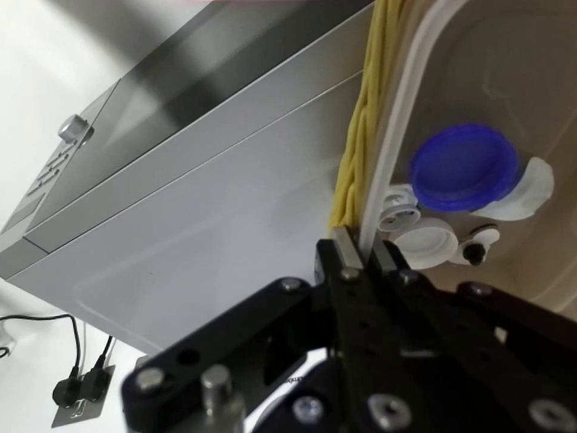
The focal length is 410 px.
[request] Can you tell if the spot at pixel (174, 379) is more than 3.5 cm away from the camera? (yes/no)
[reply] yes
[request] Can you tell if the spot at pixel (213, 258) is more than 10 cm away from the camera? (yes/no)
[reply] yes
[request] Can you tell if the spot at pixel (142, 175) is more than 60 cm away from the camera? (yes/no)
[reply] no
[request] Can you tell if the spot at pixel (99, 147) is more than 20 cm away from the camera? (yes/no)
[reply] yes
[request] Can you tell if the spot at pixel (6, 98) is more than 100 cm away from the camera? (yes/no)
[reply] no
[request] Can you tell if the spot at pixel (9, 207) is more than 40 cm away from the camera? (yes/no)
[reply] yes
